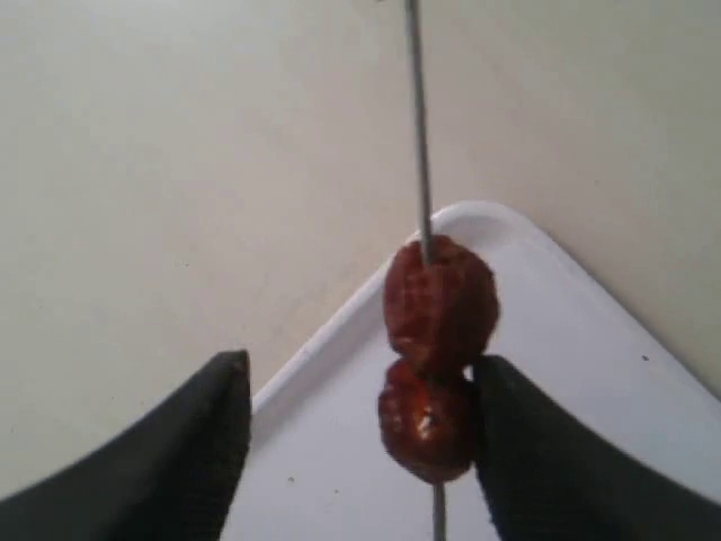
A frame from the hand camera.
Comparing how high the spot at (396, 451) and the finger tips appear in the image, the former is lower.
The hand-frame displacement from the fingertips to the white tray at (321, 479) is 2 cm left, 13 cm down and 11 cm forward.
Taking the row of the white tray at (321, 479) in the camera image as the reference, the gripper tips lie above it.
